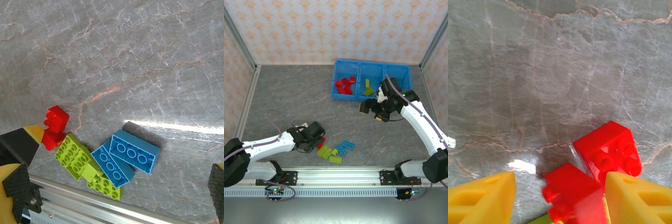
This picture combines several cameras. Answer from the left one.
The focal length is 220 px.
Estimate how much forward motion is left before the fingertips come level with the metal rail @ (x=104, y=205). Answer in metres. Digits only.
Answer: 0.185
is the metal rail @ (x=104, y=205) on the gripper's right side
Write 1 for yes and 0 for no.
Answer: 0
